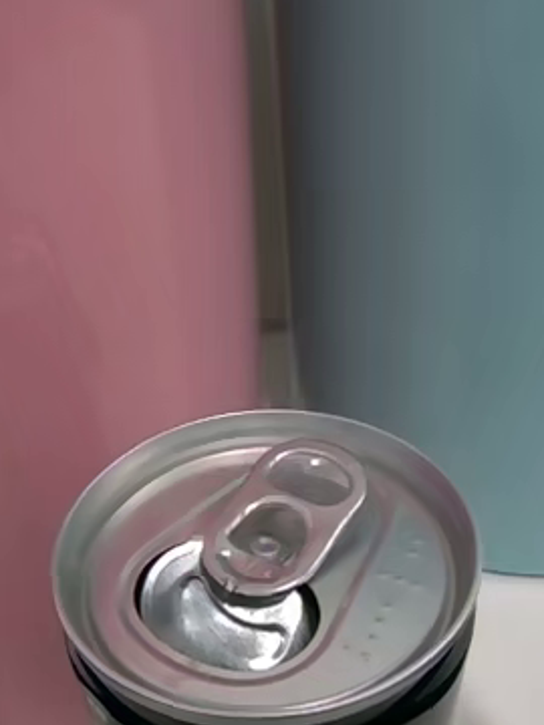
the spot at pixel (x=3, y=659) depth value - 158 millimeters.
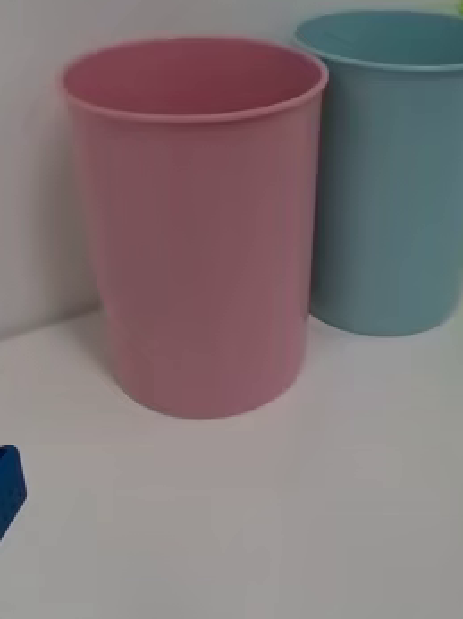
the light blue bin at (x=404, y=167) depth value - 473 millimeters.
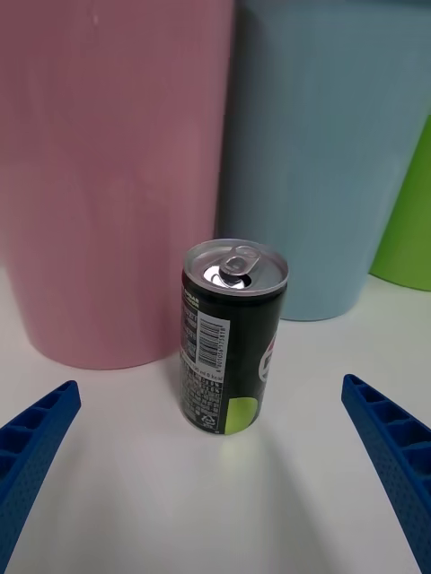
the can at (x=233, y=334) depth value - 164 millimeters.
